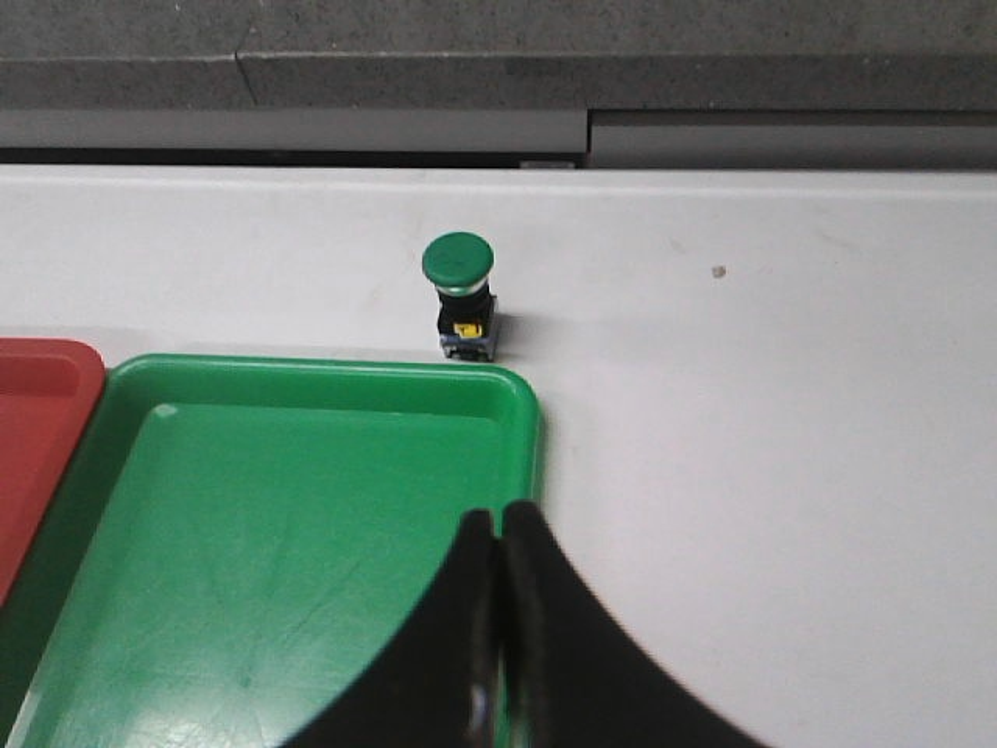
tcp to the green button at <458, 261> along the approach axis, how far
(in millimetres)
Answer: Around 294 millimetres forward.
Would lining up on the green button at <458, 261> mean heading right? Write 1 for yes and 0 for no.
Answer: 0
